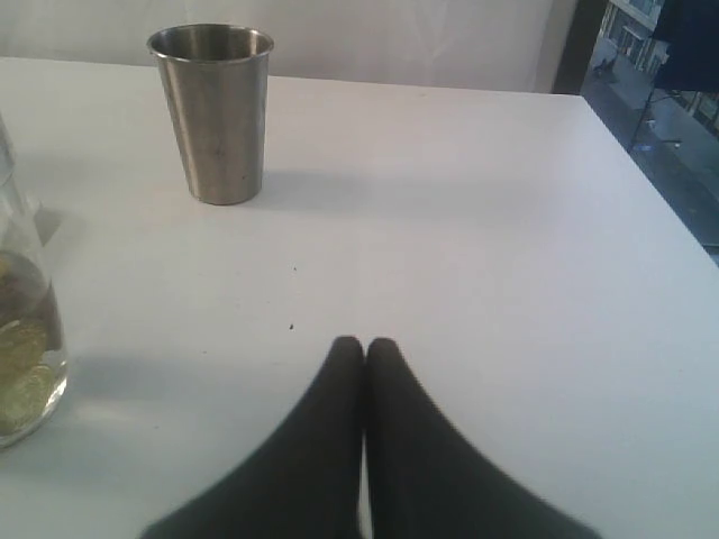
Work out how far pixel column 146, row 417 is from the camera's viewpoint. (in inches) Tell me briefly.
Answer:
About 11.3 inches from the camera.
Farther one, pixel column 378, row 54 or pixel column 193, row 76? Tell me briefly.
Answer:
Looks like pixel column 378, row 54.
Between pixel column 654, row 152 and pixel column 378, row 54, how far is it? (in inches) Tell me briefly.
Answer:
Straight line: 78.6 inches.
